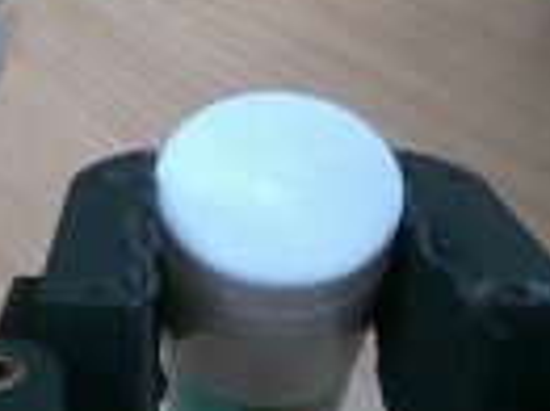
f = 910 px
In camera coordinates, the spot at pixel column 497, row 387 has a depth of 77 mm.
The nearer to the camera, of the spot at pixel column 39, row 241 and the spot at pixel column 304, row 136, is the spot at pixel column 304, row 136.
Between the spot at pixel column 304, row 136 and the spot at pixel column 56, row 39, the distance is 182 mm.
Comparing how far the spot at pixel column 56, row 39 and the spot at pixel column 346, row 195 are from the camera, the farther is the spot at pixel column 56, row 39.
The estimated depth of the spot at pixel column 186, row 396 from the camera is 106 mm.
